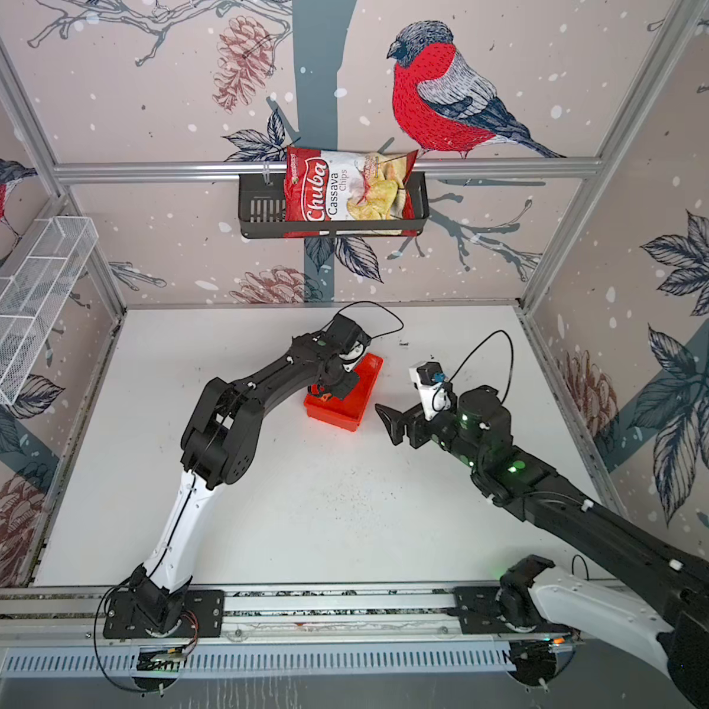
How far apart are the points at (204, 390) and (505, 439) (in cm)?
43.4
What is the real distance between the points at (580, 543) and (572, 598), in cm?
12.3
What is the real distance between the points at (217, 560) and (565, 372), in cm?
95.6
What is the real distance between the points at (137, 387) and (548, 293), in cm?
112.9
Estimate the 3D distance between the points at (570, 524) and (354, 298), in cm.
84.2
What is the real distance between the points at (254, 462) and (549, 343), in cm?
94.6
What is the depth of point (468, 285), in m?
1.241
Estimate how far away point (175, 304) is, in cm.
126.2
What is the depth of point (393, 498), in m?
0.882
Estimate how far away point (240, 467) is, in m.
0.595
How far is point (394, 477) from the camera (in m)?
0.910
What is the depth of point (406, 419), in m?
0.715
